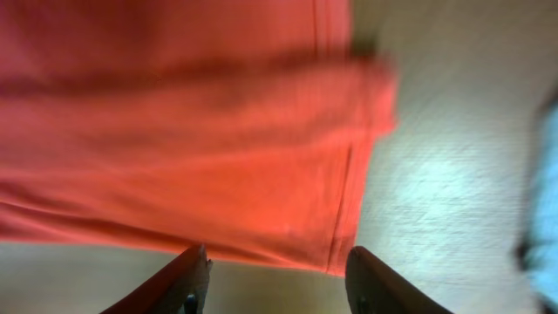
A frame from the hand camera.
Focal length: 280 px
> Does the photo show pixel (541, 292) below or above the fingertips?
below
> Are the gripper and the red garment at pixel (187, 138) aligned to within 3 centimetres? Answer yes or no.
no
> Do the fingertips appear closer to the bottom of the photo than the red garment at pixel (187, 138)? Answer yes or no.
yes
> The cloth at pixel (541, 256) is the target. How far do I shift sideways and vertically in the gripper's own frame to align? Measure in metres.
right by 0.170 metres, down by 0.062 metres
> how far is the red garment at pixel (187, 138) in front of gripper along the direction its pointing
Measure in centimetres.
around 9.7 centimetres
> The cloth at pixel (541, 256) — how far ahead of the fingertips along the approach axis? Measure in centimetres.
around 6.6 centimetres
